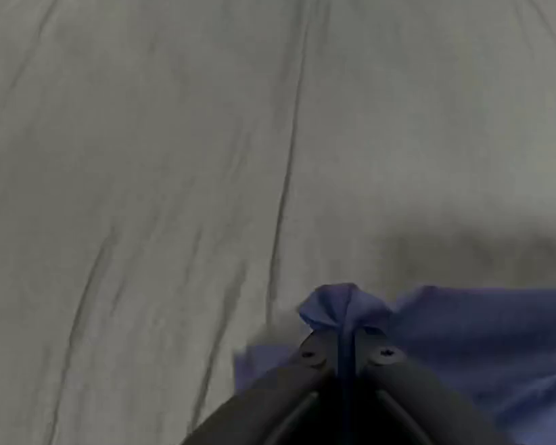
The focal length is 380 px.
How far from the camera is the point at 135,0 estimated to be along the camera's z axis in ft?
0.980

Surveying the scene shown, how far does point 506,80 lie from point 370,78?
0.562 feet

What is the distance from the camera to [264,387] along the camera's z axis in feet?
0.280

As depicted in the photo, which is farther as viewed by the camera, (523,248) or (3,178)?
(523,248)

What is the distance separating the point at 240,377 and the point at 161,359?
46 millimetres

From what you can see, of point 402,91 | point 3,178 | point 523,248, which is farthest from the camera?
point 402,91

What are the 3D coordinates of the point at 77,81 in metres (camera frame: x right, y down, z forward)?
(-0.158, -0.102, 0.260)

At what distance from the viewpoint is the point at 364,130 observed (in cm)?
28.2

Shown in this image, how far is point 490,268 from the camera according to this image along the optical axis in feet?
0.839

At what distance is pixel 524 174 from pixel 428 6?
0.223m

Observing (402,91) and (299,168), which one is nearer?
(299,168)

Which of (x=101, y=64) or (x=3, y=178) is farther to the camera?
(x=101, y=64)

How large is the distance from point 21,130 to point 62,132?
0.115 feet

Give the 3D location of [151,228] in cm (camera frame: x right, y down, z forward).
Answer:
(-7.8, 0.5, 23.3)

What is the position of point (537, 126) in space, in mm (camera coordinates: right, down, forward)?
(262, -93, 321)

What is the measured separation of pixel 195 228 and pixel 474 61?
1.062 ft

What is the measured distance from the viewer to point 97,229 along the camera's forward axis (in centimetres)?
22.7

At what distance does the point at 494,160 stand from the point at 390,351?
0.878 feet

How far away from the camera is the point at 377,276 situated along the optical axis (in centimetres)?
24.2

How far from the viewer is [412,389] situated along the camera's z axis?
0.252 ft

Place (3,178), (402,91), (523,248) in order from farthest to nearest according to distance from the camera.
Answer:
(402,91) → (523,248) → (3,178)

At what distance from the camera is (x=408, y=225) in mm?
259

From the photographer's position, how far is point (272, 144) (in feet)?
0.872
